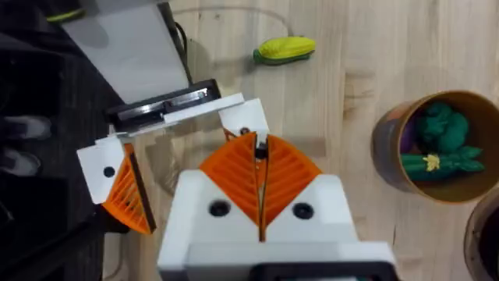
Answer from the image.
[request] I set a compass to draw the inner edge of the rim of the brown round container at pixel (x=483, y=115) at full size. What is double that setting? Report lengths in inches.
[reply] about 5.3 inches
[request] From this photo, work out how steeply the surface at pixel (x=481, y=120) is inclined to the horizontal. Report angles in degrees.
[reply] about 74°
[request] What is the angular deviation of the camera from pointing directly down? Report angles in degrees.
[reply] about 1°
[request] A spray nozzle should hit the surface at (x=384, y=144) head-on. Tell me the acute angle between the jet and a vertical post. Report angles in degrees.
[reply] about 83°
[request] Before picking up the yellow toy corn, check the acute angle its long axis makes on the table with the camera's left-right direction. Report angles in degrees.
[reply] about 8°
